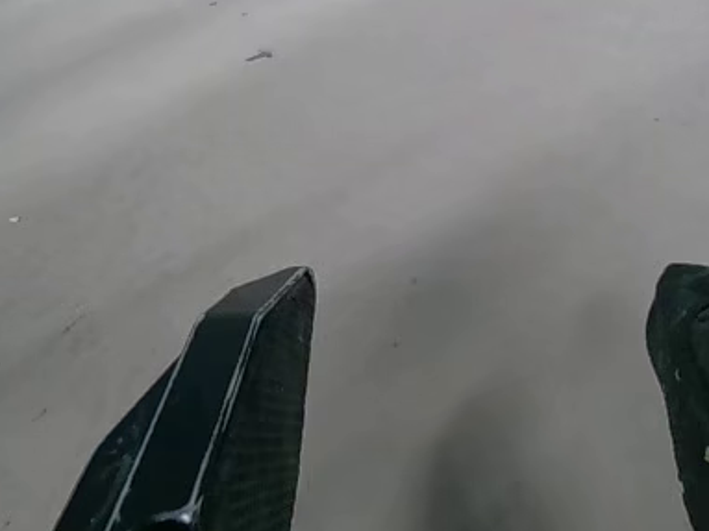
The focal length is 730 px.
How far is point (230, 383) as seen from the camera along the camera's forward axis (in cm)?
7.1

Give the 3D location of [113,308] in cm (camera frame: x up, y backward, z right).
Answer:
(-0.9, -16.0, -5.0)

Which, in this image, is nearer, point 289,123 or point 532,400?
point 532,400

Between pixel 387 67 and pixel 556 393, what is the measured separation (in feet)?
0.398

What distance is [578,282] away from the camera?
0.453ft

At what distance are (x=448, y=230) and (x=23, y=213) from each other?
0.360 ft

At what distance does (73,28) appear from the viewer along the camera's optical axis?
269 millimetres

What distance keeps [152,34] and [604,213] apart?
174 mm

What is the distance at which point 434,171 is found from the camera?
0.565 feet

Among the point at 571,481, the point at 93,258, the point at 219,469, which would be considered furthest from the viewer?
the point at 93,258

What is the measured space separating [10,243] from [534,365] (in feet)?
0.425

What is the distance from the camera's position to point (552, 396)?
0.398ft

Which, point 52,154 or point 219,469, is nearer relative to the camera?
point 219,469

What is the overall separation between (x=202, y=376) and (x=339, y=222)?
9.6 cm

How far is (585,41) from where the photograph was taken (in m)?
0.201

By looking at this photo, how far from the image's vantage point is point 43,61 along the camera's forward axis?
0.253m

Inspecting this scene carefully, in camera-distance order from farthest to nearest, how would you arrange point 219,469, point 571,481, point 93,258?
point 93,258, point 571,481, point 219,469

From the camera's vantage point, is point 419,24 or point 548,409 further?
point 419,24

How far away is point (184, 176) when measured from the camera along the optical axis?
190mm

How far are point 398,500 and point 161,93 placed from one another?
6.06 inches

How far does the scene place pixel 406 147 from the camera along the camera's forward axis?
18.1 cm

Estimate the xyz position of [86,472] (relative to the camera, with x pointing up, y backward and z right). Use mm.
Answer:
(-18, -66, -23)

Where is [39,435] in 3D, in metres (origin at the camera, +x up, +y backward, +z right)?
(-0.031, -0.139, -0.057)
